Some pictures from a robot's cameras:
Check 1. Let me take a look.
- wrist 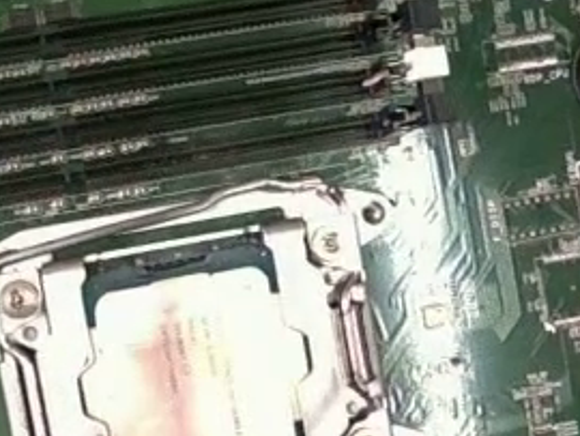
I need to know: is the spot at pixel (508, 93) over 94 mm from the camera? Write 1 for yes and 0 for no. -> 1
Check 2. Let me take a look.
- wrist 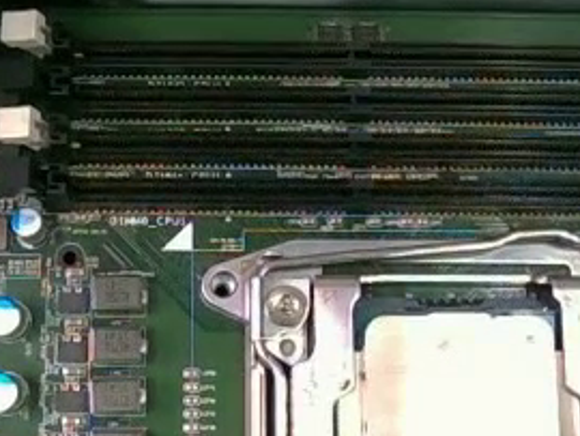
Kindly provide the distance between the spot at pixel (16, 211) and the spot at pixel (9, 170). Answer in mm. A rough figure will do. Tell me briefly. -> Around 18 mm.
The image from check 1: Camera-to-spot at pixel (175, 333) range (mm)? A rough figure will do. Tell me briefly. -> 183 mm from the camera.
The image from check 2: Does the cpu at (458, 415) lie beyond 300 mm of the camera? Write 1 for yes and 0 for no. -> 0
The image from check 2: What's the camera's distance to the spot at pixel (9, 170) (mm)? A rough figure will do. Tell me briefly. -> Somewhere near 160 mm.
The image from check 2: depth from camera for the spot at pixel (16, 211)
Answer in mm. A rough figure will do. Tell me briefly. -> 176 mm, roughly.
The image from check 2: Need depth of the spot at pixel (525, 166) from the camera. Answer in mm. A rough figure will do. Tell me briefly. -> The camera is 191 mm from the spot at pixel (525, 166).
